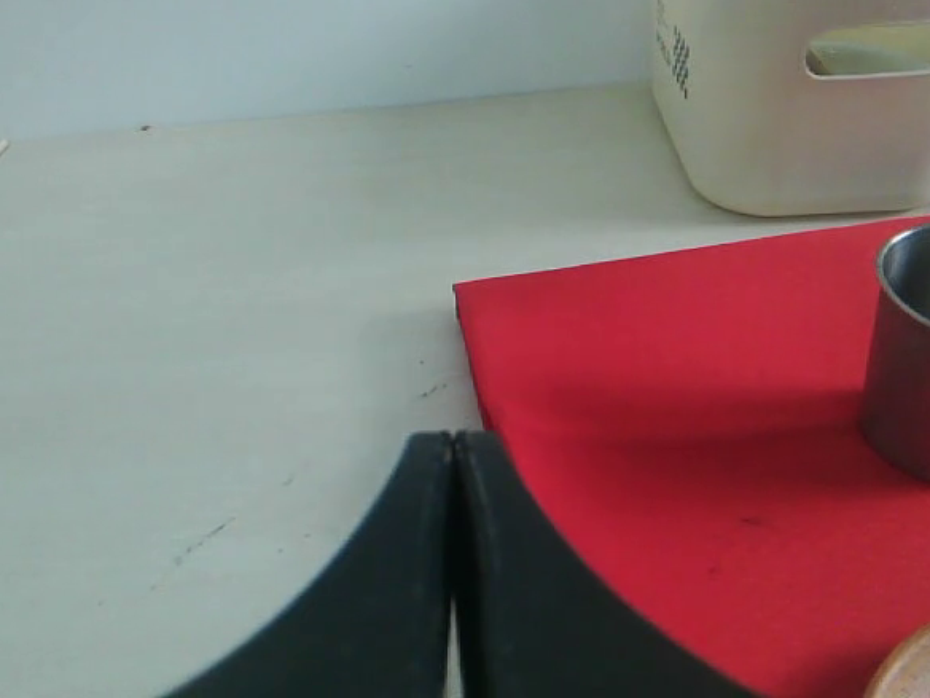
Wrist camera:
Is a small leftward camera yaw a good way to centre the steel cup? no
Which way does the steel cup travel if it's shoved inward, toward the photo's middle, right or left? left
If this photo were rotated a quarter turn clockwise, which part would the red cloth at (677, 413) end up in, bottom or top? bottom
